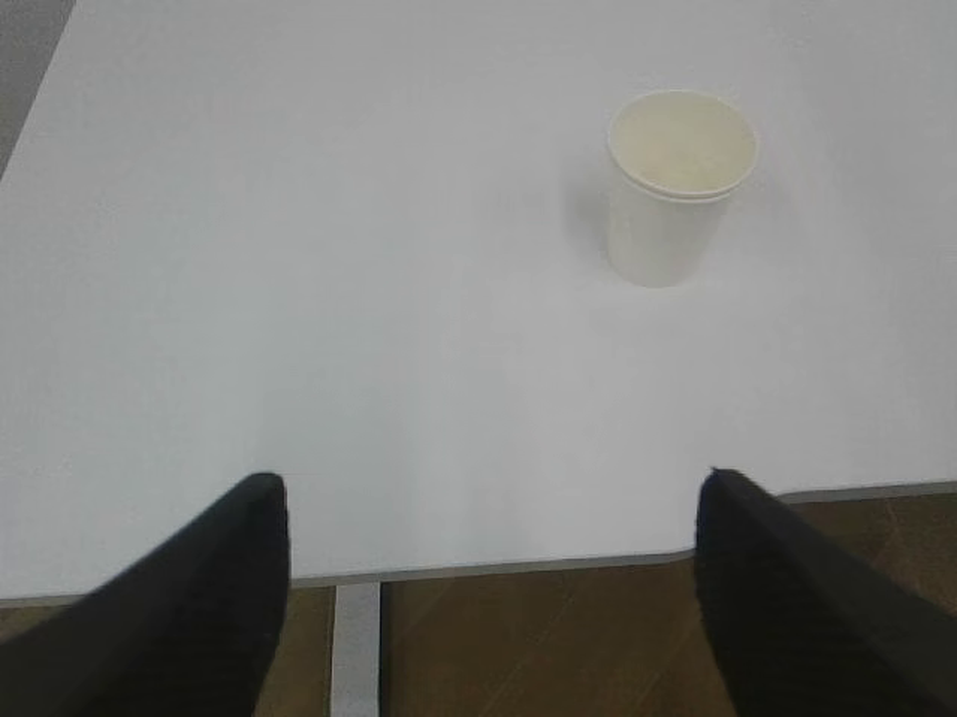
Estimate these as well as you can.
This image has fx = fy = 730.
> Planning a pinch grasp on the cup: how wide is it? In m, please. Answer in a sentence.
A gripper closing on the cup needs an opening of about 0.061 meters.
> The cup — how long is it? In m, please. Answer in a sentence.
The true length of the cup, not its pixel size, is 0.103 meters.
